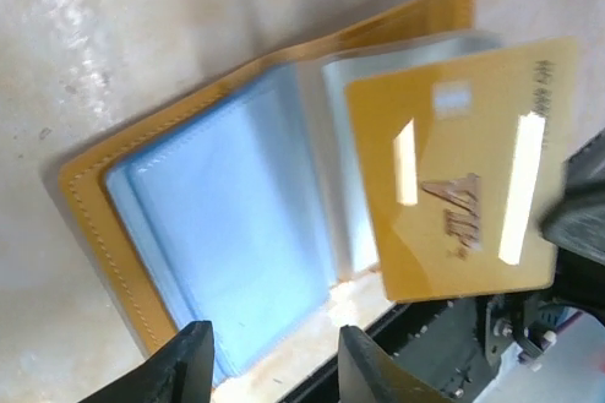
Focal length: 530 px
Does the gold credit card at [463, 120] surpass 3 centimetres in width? Yes.
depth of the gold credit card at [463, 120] Roughly 13.5 centimetres.
